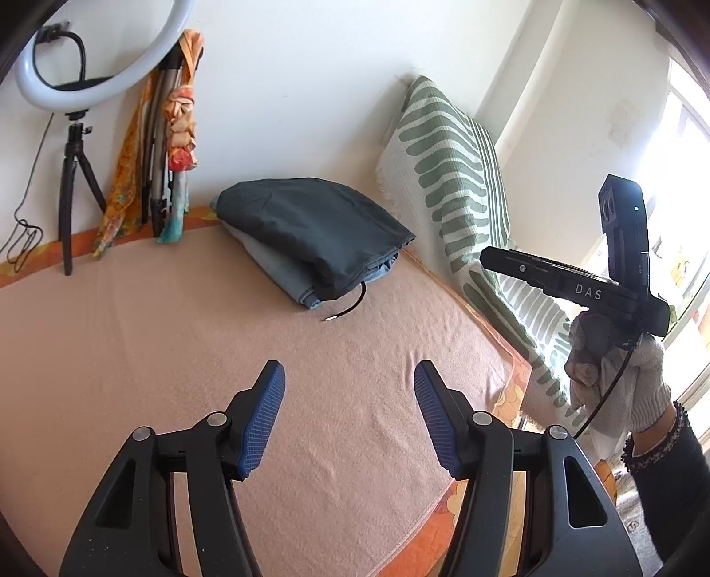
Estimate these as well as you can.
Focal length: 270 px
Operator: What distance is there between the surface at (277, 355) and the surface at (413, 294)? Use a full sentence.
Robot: The straight-line distance between the surface at (277, 355) and the surface at (413, 294) is 293 millimetres.
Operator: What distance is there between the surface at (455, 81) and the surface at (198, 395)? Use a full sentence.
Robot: The straight-line distance between the surface at (455, 81) and the surface at (198, 395) is 1021 millimetres.
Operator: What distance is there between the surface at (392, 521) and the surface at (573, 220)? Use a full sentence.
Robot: The straight-line distance between the surface at (392, 521) and the surface at (573, 220) is 1442 millimetres.
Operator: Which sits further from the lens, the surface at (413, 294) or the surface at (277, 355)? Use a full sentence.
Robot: Given the surface at (277, 355) and the surface at (413, 294), the farther one from the lens is the surface at (413, 294).
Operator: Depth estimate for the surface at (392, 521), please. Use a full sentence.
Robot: The distance from the camera to the surface at (392, 521) is 194 millimetres.
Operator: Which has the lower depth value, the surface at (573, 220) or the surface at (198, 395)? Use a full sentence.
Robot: Of the two, the surface at (573, 220) and the surface at (198, 395), the one nearest the camera is the surface at (198, 395).
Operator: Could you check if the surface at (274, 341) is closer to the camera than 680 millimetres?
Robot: Yes.
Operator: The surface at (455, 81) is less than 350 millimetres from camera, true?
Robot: No.
